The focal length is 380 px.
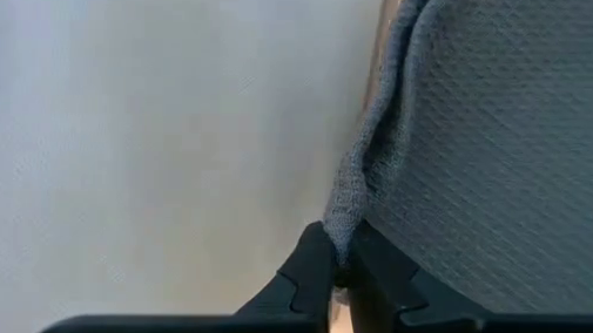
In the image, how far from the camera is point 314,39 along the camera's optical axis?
201 mm

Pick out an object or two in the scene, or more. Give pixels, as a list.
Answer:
- towel (352, 203)

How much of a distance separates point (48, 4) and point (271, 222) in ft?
0.433

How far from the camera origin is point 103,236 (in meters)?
0.138

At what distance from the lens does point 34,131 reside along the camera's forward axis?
117 mm

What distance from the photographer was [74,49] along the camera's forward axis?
120 mm

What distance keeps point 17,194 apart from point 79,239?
0.025m

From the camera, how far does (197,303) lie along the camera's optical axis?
0.571 feet

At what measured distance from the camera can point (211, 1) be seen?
15.3 centimetres

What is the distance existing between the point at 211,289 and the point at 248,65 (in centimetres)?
10.6

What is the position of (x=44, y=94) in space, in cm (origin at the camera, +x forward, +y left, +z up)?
(11.7, 7.8, 2.2)

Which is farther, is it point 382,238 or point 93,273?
point 93,273

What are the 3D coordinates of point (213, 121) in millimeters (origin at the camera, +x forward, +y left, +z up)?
(163, 36, 19)

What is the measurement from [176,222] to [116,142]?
42 millimetres

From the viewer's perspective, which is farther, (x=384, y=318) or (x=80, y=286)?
(x=80, y=286)

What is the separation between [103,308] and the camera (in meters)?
0.141

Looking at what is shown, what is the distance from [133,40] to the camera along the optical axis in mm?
133

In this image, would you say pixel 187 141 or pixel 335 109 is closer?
pixel 187 141
